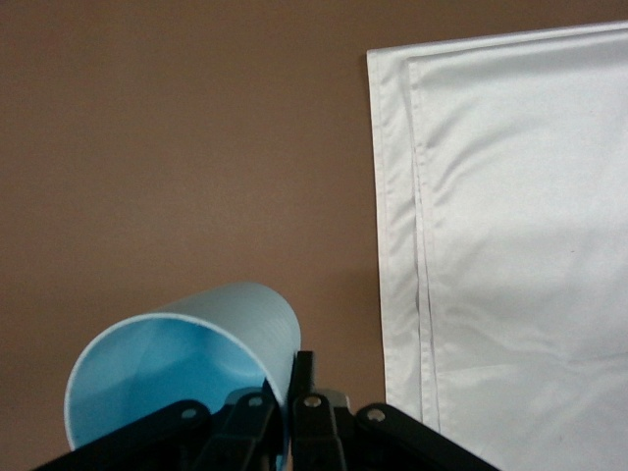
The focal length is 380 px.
Which of pixel [606, 41] and pixel [89, 350] is at the front, depth-wise?
=> Pixel [89, 350]
How far is pixel [303, 91] from where the picture was taken?
=> Around 44.0 centimeters
Quick one: depth of pixel [328, 347]?
=> Around 44.9 centimeters
